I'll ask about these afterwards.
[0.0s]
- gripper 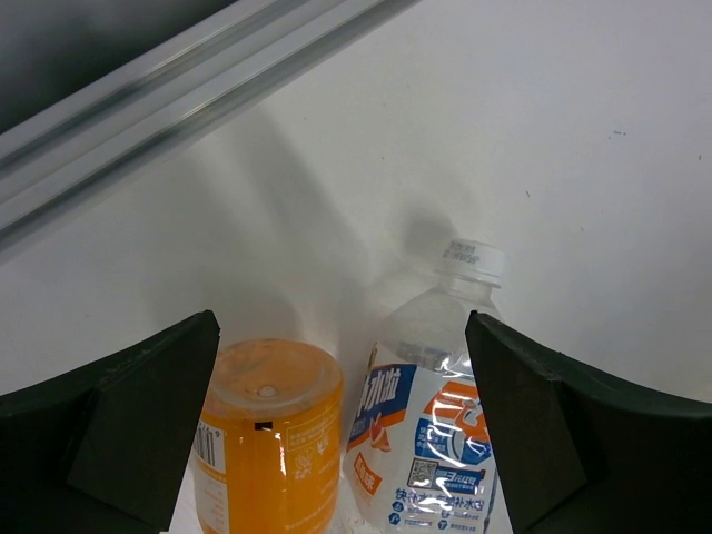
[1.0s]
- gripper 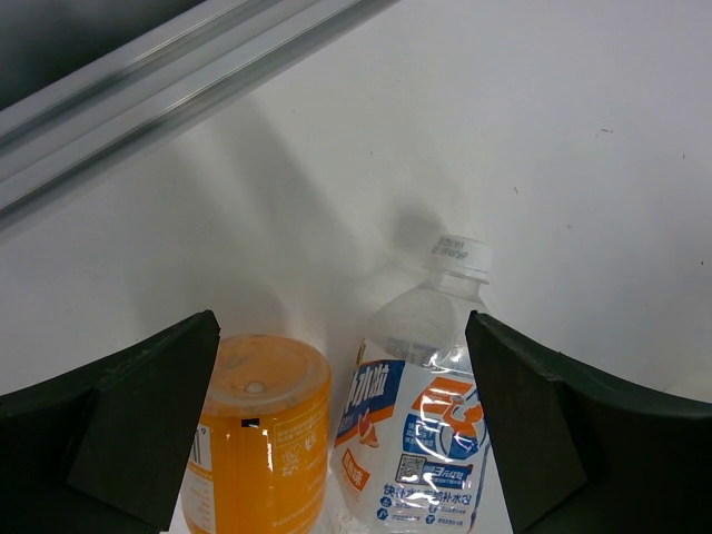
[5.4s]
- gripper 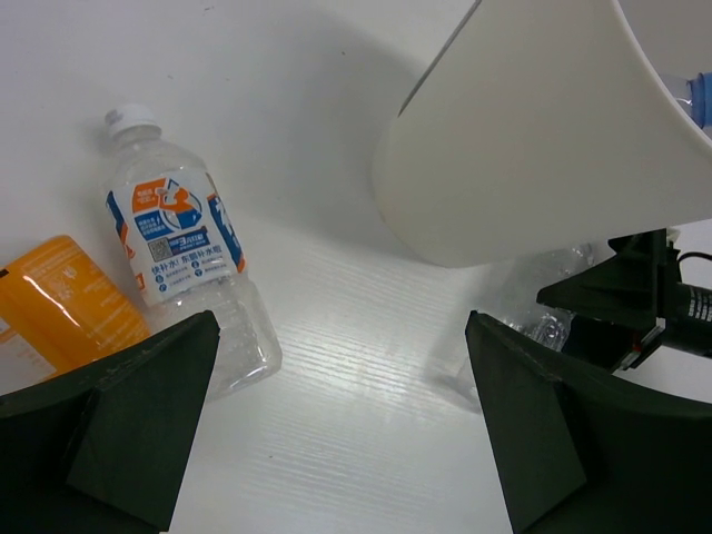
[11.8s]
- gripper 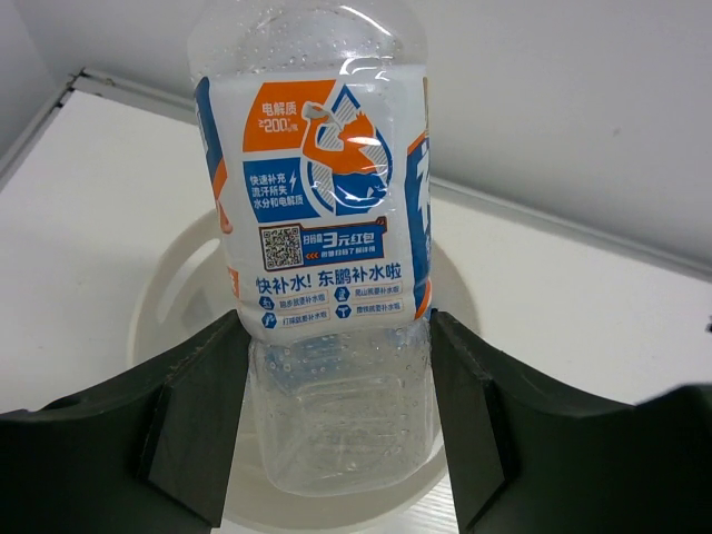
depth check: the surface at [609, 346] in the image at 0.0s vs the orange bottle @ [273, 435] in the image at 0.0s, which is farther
the surface at [609, 346] in the image at 0.0s
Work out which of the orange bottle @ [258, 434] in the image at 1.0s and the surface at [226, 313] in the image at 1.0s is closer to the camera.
the orange bottle @ [258, 434] in the image at 1.0s
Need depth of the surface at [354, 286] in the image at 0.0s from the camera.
234 mm
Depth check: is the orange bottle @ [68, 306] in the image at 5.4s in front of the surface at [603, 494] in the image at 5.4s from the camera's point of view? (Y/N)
N
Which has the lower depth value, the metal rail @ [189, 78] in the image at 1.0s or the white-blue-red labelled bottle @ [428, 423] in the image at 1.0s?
the white-blue-red labelled bottle
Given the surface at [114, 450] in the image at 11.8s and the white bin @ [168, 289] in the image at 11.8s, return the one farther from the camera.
the white bin @ [168, 289] in the image at 11.8s
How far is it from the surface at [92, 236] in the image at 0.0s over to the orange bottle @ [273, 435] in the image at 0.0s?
131 mm
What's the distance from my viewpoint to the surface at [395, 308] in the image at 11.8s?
122 mm
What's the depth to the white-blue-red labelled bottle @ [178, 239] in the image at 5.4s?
252 mm
